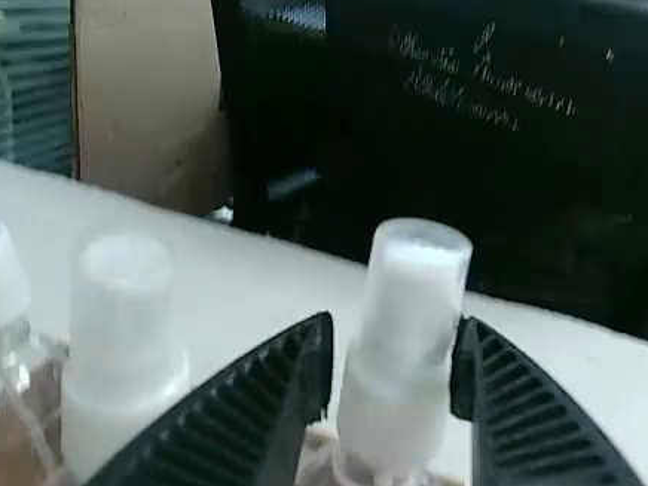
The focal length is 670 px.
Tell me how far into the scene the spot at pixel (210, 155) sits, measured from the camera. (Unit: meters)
1.652 m or so.

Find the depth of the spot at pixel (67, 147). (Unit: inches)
Looks like 48.2 in.

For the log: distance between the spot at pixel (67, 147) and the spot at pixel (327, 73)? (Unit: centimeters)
Close to 79.4 cm.

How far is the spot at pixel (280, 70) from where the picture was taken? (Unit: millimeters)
Maybe 594 mm.

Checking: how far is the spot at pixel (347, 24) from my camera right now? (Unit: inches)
Somewhere near 21.0 in.

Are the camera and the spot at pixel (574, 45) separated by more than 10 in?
Yes.

